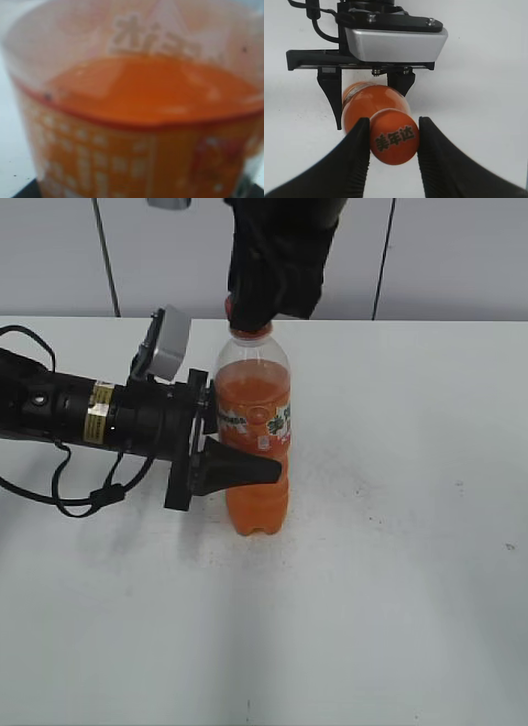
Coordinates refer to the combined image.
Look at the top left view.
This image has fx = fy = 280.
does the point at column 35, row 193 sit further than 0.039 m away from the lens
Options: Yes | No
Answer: Yes
